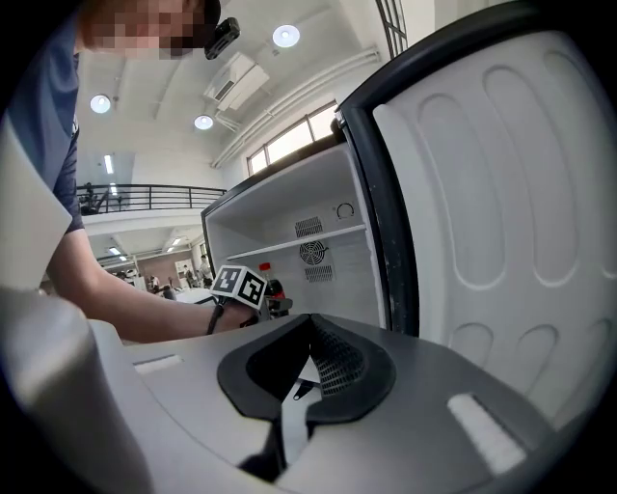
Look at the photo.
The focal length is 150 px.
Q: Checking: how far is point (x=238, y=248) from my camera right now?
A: Approx. 40.3 cm
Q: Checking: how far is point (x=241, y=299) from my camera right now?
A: Approx. 22.8 cm
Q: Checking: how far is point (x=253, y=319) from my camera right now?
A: Approx. 24.6 cm
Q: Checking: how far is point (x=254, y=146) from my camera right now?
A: Approx. 395.4 cm
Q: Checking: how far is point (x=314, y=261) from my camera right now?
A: Approx. 43.4 cm
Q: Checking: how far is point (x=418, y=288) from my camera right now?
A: Approx. 9.7 cm
